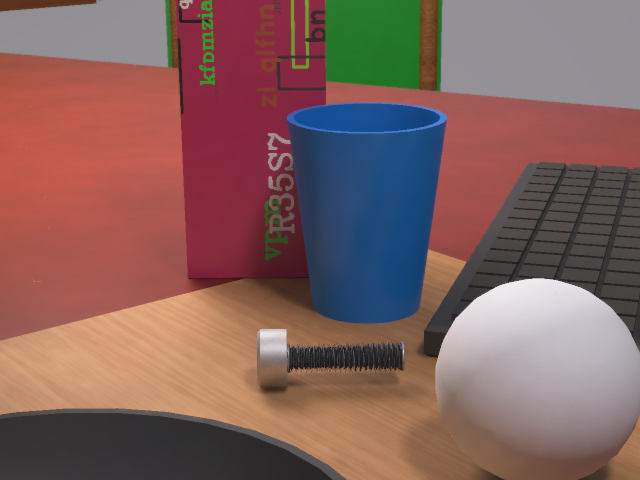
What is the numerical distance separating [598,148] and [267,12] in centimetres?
38.4

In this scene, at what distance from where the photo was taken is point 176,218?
0.708 metres

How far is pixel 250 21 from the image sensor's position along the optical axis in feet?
1.851

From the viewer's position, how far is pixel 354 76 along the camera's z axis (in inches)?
73.96

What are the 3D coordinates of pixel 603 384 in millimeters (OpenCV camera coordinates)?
(85, 43, 366)

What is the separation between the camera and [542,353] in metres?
0.365

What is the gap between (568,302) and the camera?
377mm

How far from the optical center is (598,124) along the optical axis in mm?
953

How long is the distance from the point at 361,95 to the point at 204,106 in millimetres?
521

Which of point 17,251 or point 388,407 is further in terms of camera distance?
point 17,251

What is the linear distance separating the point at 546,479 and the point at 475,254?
0.222 metres

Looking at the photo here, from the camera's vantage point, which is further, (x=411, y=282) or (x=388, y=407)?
(x=411, y=282)

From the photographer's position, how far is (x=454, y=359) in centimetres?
38.1

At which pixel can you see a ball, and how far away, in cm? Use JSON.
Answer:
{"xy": [539, 381], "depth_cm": 36.3}

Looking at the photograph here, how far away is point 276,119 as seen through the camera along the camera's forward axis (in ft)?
1.895

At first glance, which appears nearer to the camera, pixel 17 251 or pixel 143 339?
pixel 143 339

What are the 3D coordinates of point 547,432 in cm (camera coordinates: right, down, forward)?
(6.8, 5.8, 36.5)

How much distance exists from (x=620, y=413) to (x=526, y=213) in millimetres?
286
